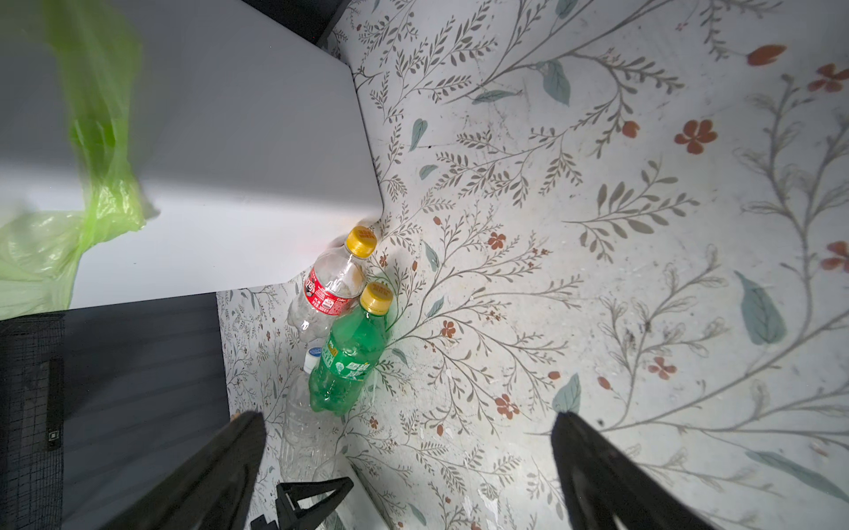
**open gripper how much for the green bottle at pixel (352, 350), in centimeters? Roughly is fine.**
6cm

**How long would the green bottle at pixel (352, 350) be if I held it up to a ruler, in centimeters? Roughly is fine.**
15cm

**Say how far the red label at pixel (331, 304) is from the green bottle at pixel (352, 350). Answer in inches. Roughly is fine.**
2in

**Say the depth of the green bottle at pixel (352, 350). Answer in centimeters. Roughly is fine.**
29cm

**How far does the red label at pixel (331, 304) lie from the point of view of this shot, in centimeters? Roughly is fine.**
33cm

